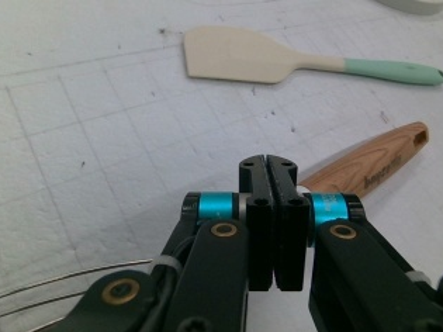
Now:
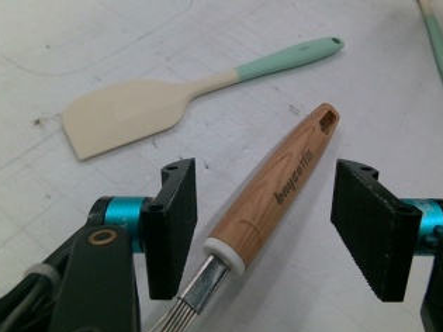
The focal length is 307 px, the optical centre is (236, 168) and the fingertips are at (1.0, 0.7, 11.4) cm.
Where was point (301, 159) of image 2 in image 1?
[393, 160]
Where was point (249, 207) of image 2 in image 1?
[343, 177]
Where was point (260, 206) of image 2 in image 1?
[352, 181]
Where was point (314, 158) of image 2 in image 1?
[399, 165]
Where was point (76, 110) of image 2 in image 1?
[198, 35]
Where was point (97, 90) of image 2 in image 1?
[220, 27]
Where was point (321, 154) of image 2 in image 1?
[402, 165]
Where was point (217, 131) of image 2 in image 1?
[310, 104]
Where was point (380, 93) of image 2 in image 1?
out of view
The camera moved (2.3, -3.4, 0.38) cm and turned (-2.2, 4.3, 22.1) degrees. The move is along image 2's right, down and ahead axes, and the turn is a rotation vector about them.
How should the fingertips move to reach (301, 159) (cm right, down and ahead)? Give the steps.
Same point in image 1: (393, 160)
Lens distortion: small
With the camera's turn undone = (393, 160) rotated by (2.2, -4.3, -22.1) degrees = (350, 96)
Shift in y = 96 - 159 = -63 px
Pixels from centre = 96 - 168 = -72 px
Depth = (focal length · move down - pixels from centre · move ahead) / shift = (307 · (-3.4) - (-72) · 0.38) / (-63) = (-1043.8 - (-27.36)) / (-63) = -1016.44 / (-63) = 16.1 cm
Right of the camera = (x - centre x) · depth / focal length = (301 - 236) · 16.1 / 307 = 3.4 cm
Down from the camera = (y - centre y) · depth / focal length = (159 - 168) · 16.1 / 307 = -0.5 cm
From the fingertips = (right, down, depth) - fingertips = (3.4, -0.5, 16.1) - (1.0, 0.7, 11.4) = (2.4, -1.2, 4.7) cm
If I closed now, would that point be between the fingertips? no
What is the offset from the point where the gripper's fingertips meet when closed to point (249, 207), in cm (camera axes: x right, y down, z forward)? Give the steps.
Same point in image 1: (343, 177)
Lens distortion: small
With the camera's turn undone = (343, 177) rotated by (2.2, -4.3, -22.1) degrees = (312, 130)
Shift in y = 130 - 207 = -77 px
Pixels from centre = 130 - 168 = -38 px
Depth = (focal length · move down - pixels from centre · move ahead) / shift = (307 · (-3.4) - (-38) · 0.38) / (-77) = (-1043.8 - (-14.44)) / (-77) = -1029.36 / (-77) = 13.4 cm
Right of the camera = (x - centre x) · depth / focal length = (249 - 236) · 13.4 / 307 = 0.6 cm
Down from the camera = (y - centre y) · depth / focal length = (207 - 168) · 13.4 / 307 = 1.7 cm
From the fingertips = (right, down, depth) - fingertips = (0.6, 1.7, 13.4) - (1.0, 0.7, 11.4) = (-0.4, 1.0, 2.0) cm
If I closed now, would that point be between the fingertips? no
